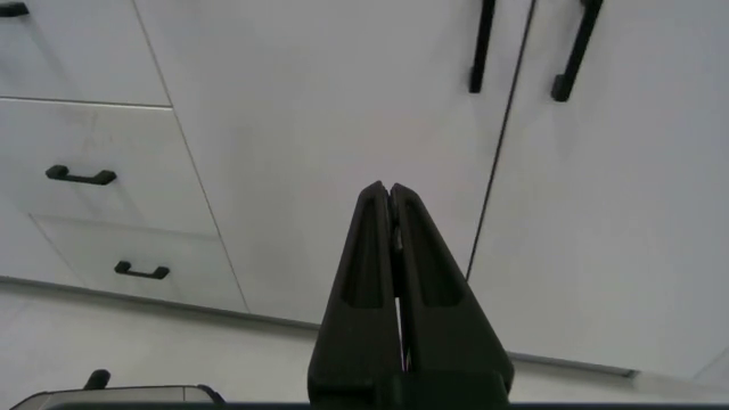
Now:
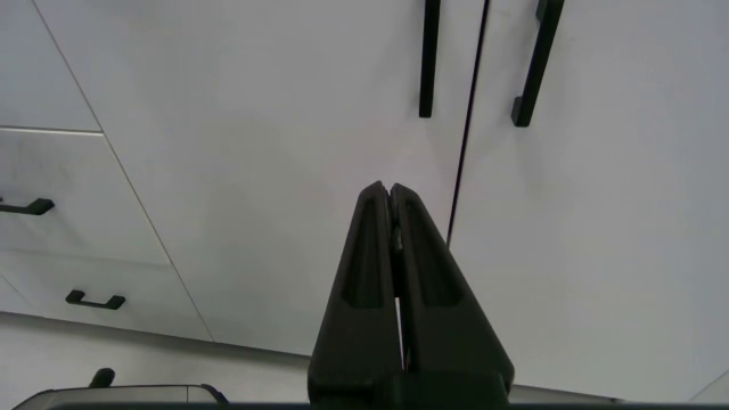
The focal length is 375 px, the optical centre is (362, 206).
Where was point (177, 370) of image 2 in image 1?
[211, 342]
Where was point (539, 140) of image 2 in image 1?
[576, 114]
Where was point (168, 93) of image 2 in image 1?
[239, 70]
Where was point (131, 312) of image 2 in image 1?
[173, 283]
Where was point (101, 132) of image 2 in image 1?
[171, 107]
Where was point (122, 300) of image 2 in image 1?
[166, 271]
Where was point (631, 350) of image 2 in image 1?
[648, 321]
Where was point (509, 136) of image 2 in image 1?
[548, 110]
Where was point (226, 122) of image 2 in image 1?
[289, 97]
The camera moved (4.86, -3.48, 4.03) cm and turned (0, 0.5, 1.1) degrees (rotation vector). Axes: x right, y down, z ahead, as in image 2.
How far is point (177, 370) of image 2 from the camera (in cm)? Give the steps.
In image 1: (211, 342)
Lens distortion: small
Without the rotation = (211, 342) rotated by (0, -0.5, -1.1) degrees = (210, 345)
Shift in x = 210 - 177 = 33 px
Pixels from centre = 210 - 362 = -152 px
Depth = (focal length * move right - pixels from centre * move ahead) / shift = (375 * 4.86 - (-152) * 4.03) / 33 = (1822.5 - (-612.56)) / 33 = 2435.06 / 33 = 73.8 cm
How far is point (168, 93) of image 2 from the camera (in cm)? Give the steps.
In image 1: (239, 70)
Lens distortion: small
Without the rotation = (239, 70) rotated by (0, -0.5, -1.1) degrees = (233, 72)
Shift in x = 233 - 168 = 65 px
Pixels from centre = 233 - 362 = -129 px
Depth = (focal length * move right - pixels from centre * move ahead) / shift = (375 * 4.86 - (-129) * 4.03) / 65 = (1822.5 - (-519.87)) / 65 = 2342.37 / 65 = 36.0 cm
